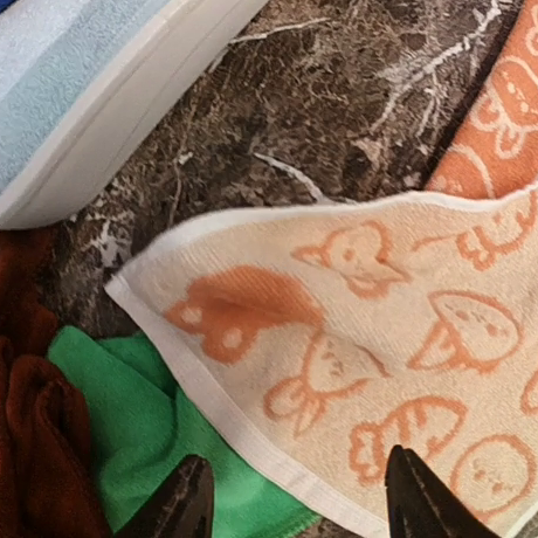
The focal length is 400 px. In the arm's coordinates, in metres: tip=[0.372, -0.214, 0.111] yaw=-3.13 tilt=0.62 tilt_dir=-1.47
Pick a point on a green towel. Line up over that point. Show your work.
Green towel: pixel (145, 423)
Spot straight below the gripper: (311, 412)
Gap right in the picture ≈ -0.070 m
Gap up in the picture ≈ -0.003 m
Picture right, in the arm's axes = (cos(yaw), sin(yaw)) = (cos(-3.13), sin(-3.13)) = (-1.000, -0.012)
Picture up, in the arm's axes = (-sin(yaw), cos(yaw)) = (0.012, -1.000)
Move = gap right × picture right + gap up × picture up = -0.070 × (-1.000, -0.012) + (-0.003) × (0.012, -1.000) = (0.070, 0.004) m
Goal = tip + move = (0.372, -0.214) + (0.070, 0.004) = (0.442, -0.210) m
Length of the move = √(0.070² + 0.004²) = 0.070 m
Lined up already (within 0.02 m)? 0.070 ≥ 0.02, so no
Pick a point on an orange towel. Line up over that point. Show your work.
Orange towel: pixel (462, 324)
Spot straight below the gripper: (311, 412)
Gap right in the picture ≈ 0.075 m
Gap up in the picture ≈ 0.038 m
Picture right, in the arm's axes = (cos(yaw), sin(yaw)) = (cos(-3.13), sin(-3.13)) = (-1.000, -0.012)
Picture up, in the arm's axes = (-sin(yaw), cos(yaw)) = (0.012, -1.000)
Move = gap right × picture right + gap up × picture up = 0.075 × (-1.000, -0.012) + 0.038 × (0.012, -1.000) = (-0.075, -0.039) m
Goal = tip + move = (0.372, -0.214) + (-0.075, -0.039) = (0.297, -0.253) m
Length of the move = √((-0.075)² + (-0.039)²) = 0.085 m
Lined up already (within 0.02 m)? 0.085 ≥ 0.02, so no
